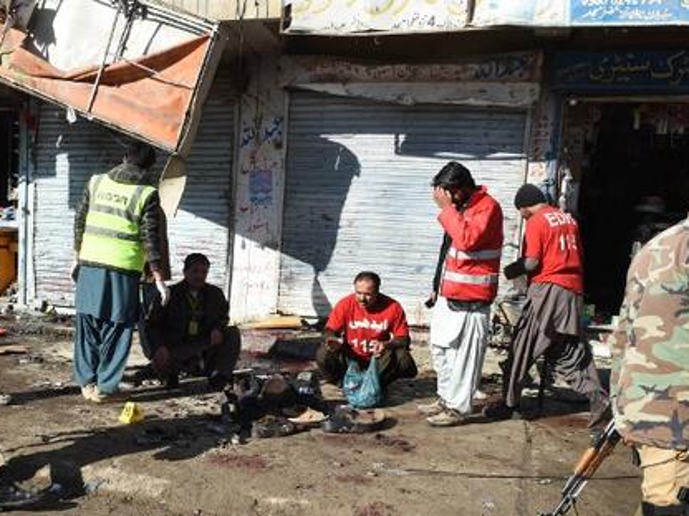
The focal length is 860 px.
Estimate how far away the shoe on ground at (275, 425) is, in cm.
550.0
